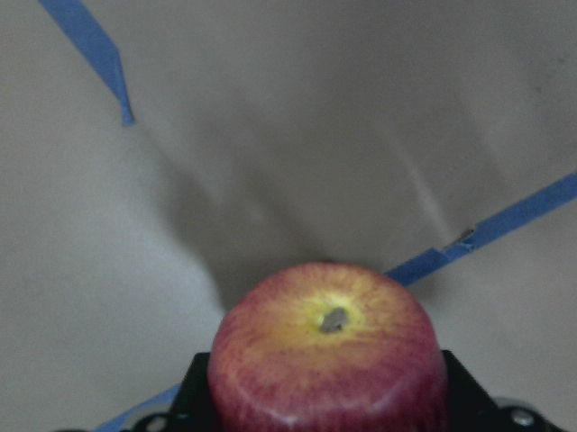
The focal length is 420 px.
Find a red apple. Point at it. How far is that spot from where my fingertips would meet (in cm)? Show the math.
Where the fingertips would meet: pixel (322, 369), depth ≈ 16.0 cm
Red apple: pixel (327, 348), depth ≈ 11.8 cm
Ahead = object depth − fingertip depth = 11.8 − 16.0 = -4.2 cm
Right of the fingertips ≈ -0.1 cm
Down from the fingertips ≈ -2.2 cm
Total distance = √(ahead² + right² + down²) = √((-4.2)² + (-0.1)² + (-2.2)²) = 4.7 cm
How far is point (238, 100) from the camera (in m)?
0.128
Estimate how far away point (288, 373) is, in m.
0.110
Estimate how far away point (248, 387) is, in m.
0.110
